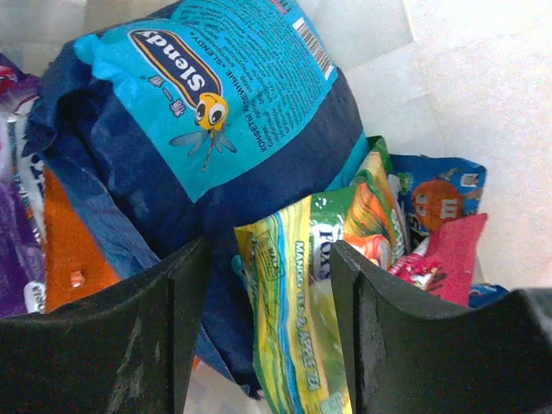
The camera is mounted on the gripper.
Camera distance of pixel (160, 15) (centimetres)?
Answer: The camera is 13.3 centimetres from pixel (160, 15).
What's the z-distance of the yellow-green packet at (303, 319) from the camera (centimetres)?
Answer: I'd estimate 15.3 centimetres.
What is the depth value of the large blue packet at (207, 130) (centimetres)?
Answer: Around 12.1 centimetres.
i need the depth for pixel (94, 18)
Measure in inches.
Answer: Close to 7.1 inches.
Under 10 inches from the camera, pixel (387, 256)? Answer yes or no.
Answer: Yes.
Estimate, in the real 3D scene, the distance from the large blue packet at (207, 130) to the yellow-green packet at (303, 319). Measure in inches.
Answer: Roughly 3.6 inches.
